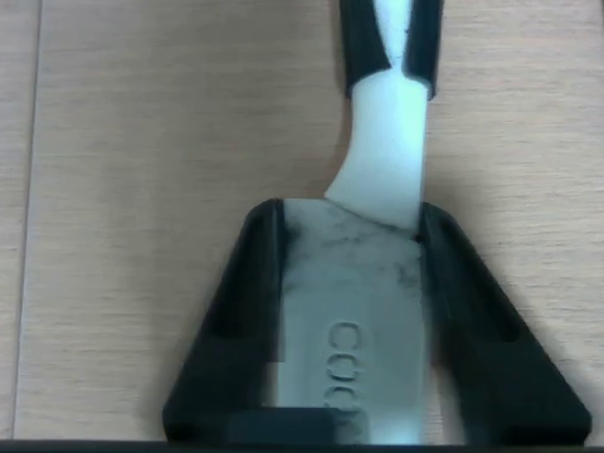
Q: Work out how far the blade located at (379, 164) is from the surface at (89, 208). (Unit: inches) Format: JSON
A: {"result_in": 4.1}
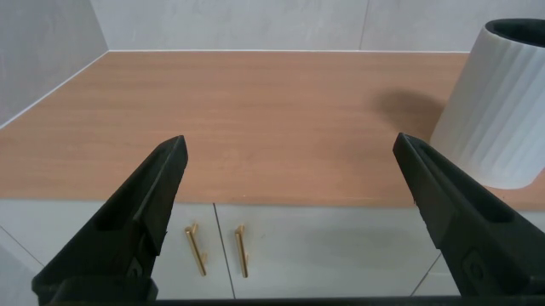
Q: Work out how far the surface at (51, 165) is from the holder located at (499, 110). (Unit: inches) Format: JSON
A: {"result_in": 26.9}
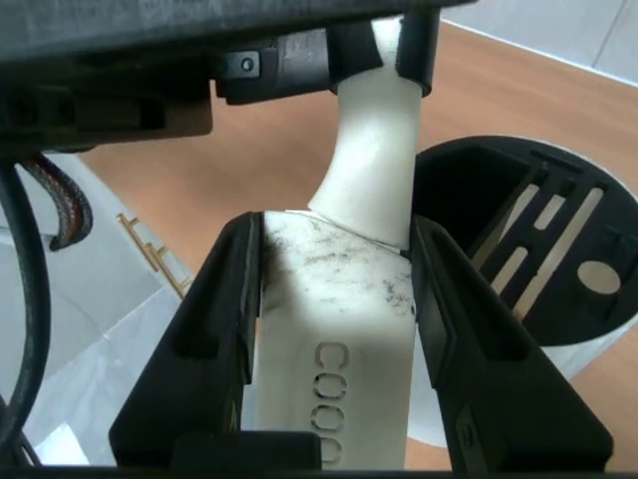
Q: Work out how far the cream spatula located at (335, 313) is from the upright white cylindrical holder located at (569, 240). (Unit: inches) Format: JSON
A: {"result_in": 7.0}
